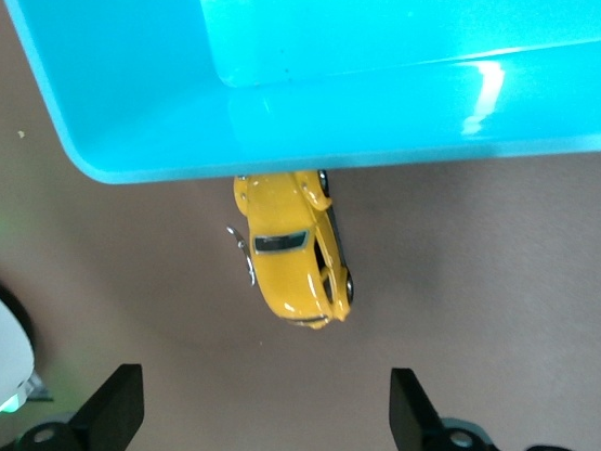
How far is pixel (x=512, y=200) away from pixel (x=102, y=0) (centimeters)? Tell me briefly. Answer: The distance from pixel (x=512, y=200) to pixel (x=102, y=0) is 19.3 cm.
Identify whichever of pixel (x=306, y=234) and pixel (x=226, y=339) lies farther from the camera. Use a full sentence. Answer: Of the pair pixel (x=306, y=234) and pixel (x=226, y=339), the one farther out is pixel (x=226, y=339).
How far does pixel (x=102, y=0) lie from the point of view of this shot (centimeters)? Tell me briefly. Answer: The distance between the lens and pixel (x=102, y=0) is 13.5 cm.
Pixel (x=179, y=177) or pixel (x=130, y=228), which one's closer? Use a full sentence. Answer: In the comparison between pixel (x=130, y=228) and pixel (x=179, y=177), the closer to the camera is pixel (x=179, y=177).
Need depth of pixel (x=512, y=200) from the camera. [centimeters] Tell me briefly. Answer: The photo places pixel (x=512, y=200) at a depth of 20.7 cm.
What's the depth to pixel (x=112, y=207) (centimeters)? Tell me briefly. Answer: The camera is separated from pixel (x=112, y=207) by 26.6 cm.
